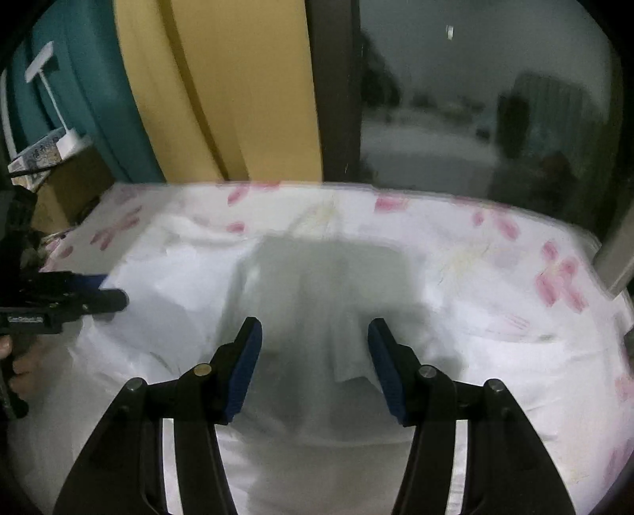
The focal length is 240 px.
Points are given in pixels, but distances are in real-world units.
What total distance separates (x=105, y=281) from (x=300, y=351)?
0.709 ft

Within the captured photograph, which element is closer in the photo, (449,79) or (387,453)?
(387,453)

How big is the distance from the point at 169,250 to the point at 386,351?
0.771 feet

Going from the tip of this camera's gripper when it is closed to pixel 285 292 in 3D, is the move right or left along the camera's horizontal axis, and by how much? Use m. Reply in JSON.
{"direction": "left", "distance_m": 0.023}

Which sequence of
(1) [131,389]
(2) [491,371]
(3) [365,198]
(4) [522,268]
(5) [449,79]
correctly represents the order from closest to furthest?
(1) [131,389]
(2) [491,371]
(4) [522,268]
(3) [365,198]
(5) [449,79]

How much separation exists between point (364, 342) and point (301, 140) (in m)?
0.222

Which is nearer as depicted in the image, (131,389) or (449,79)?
(131,389)

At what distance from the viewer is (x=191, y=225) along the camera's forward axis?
26.6 centimetres

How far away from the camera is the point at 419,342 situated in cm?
14.5

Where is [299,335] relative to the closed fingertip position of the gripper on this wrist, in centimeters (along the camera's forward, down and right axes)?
(2.8, 1.2, -1.1)

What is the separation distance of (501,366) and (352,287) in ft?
0.424

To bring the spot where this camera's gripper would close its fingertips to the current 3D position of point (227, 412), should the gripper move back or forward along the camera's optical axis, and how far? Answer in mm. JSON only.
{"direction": "back", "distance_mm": 63}

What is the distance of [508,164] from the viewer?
381 millimetres

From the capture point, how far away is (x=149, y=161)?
329 millimetres

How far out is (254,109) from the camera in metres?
0.225

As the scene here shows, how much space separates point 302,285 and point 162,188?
33.5cm

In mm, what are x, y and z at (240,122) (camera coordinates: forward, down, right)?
(240, -163, -85)

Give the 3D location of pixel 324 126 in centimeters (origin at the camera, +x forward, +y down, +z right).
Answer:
(25.6, -16.1, 1.2)

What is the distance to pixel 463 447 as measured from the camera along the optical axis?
9.1 centimetres

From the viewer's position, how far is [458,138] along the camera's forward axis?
15.01 inches

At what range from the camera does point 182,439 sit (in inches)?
1.82

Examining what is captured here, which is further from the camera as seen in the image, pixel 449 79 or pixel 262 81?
pixel 449 79

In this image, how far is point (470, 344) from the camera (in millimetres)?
136

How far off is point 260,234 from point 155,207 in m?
0.207

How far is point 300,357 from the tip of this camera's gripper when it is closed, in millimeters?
30

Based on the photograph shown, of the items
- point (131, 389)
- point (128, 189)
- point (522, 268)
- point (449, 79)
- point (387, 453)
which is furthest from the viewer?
point (128, 189)

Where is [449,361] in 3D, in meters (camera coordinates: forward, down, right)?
(0.131, 0.063, 0.087)
